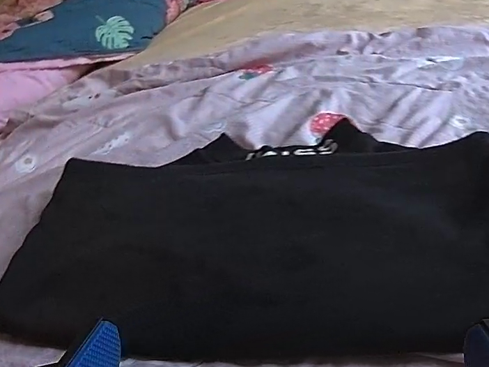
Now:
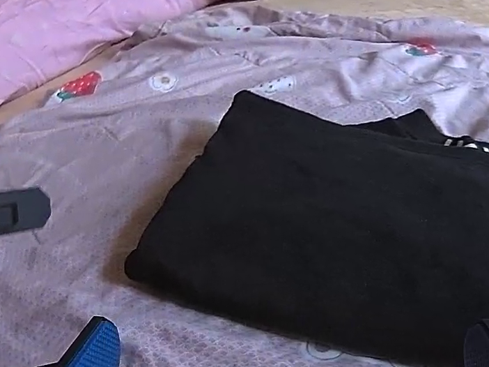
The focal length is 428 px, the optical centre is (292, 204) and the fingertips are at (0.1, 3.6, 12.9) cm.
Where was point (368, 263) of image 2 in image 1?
[147, 282]
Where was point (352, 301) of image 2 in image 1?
[133, 316]
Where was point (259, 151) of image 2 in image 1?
[80, 208]
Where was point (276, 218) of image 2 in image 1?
[84, 262]
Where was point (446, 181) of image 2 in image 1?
[230, 194]
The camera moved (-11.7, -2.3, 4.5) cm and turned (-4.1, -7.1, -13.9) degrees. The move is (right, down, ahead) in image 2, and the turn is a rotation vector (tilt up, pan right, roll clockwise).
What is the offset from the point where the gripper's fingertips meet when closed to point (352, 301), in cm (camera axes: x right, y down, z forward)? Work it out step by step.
Same point in image 1: (133, 316)
Lens distortion: too large to triangulate
Depth ≈ 23.1 cm
Right of the camera = (x − centre x) × depth / focal length = (352 − 292) × 23.1 / 428 = 3.2 cm
Down from the camera = (y − centre y) × depth / focal length = (301 − 204) × 23.1 / 428 = 5.2 cm
From the fingertips = (right, down, depth) − fingertips = (3.2, 5.2, 23.1) − (0.1, 3.6, 12.9) = (3.1, 1.6, 10.2) cm
Between the fingers? no
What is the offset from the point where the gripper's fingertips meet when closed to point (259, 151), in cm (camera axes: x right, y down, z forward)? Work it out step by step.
Same point in image 1: (80, 208)
Lens distortion: too large to triangulate
Depth ≈ 33.5 cm
Right of the camera = (x − centre x) × depth / focal length = (259 − 292) × 33.5 / 428 = -2.6 cm
Down from the camera = (y − centre y) × depth / focal length = (151 − 204) × 33.5 / 428 = -4.1 cm
From the fingertips = (right, down, depth) − fingertips = (-2.6, -4.1, 33.5) − (0.1, 3.6, 12.9) = (-2.7, -7.7, 20.6) cm
Between the fingers? no
